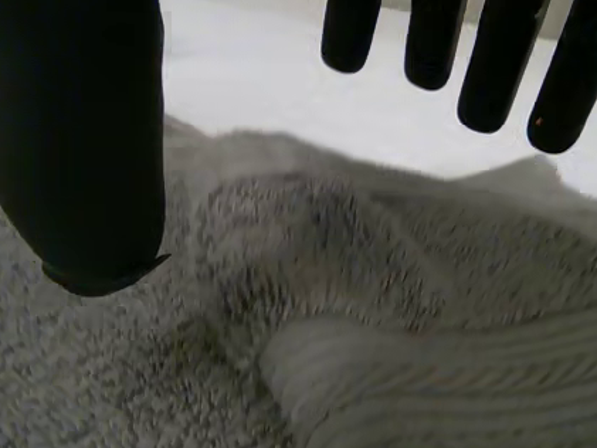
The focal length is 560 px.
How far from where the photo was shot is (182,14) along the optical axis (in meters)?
0.56

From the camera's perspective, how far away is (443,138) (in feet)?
0.93

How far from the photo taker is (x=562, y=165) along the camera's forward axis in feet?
0.84

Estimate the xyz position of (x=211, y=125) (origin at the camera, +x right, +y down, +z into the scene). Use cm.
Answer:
(-4.4, -5.1, 29.5)

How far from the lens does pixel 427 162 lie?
25.8cm

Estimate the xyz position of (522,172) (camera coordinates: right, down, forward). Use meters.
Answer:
(0.103, -0.024, 0.249)

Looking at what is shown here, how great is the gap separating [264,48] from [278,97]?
127 millimetres

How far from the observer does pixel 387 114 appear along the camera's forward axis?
0.32 metres

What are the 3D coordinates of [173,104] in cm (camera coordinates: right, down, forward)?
(-7.0, -6.8, 32.3)

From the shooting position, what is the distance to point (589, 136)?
0.29m

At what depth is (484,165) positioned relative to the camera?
0.26m

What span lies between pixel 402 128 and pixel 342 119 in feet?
0.11

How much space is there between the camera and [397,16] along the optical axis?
0.59 m

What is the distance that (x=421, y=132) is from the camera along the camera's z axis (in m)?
0.29
